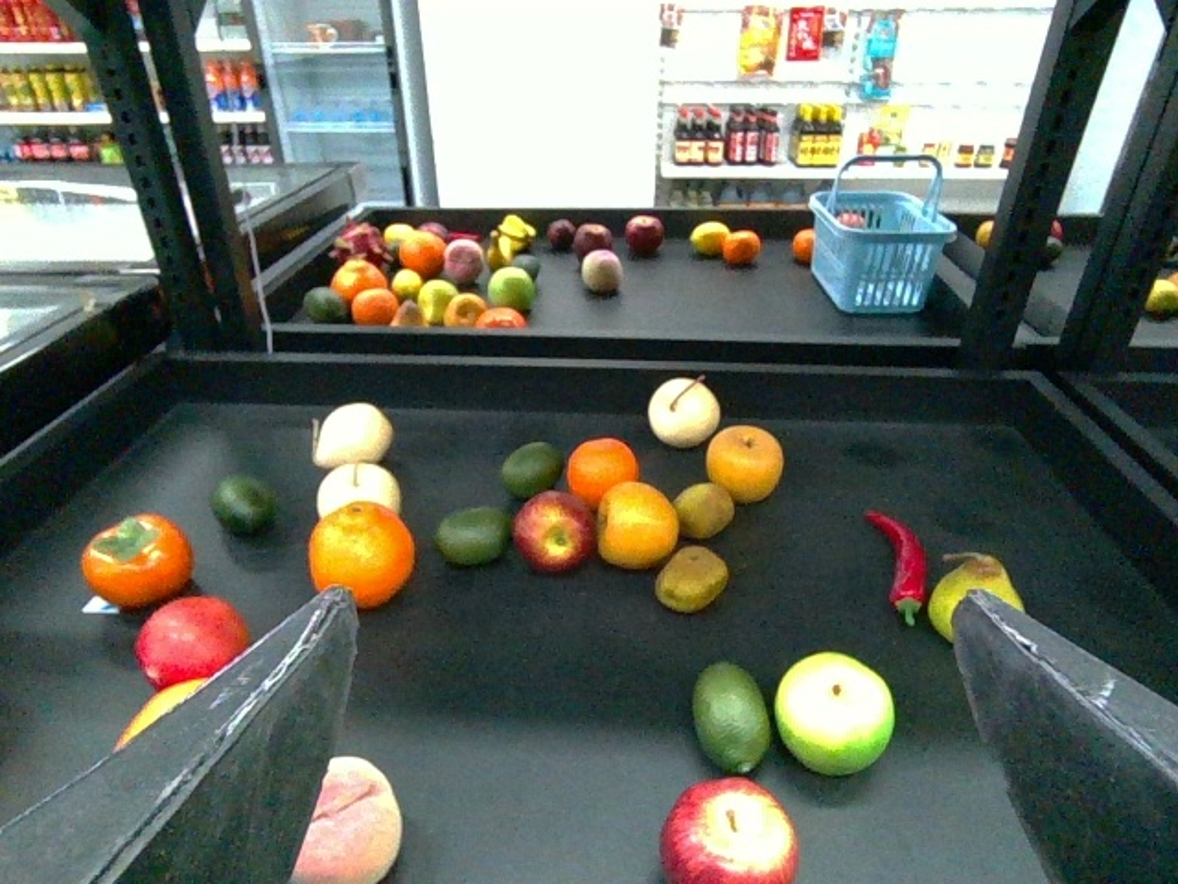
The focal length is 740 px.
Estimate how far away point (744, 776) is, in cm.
52.8
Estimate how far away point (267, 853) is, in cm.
8.0
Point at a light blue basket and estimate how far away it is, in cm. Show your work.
Location: (877, 267)
Endpoints: (817, 237), (957, 233)
Size in the image = √((957 − 817)² + (237 − 233)²) = 140 px
Actual size ≈ 25.9 cm
Distance = focal length × actual size / size in the image = 740 × 25.9 / 140 = 136.9 cm
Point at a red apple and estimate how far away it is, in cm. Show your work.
Location: (729, 833)
Endpoints: (663, 830), (794, 830)
Size in the image = 794 − 663 = 131 px
Actual size ≈ 7.7 cm
Distance = focal length × actual size / size in the image = 740 × 7.7 / 131 = 43.5 cm
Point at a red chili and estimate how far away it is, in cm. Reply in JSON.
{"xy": [906, 597], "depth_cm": 65.8}
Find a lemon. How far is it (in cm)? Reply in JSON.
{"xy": [709, 238], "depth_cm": 169.5}
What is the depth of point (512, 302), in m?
1.36
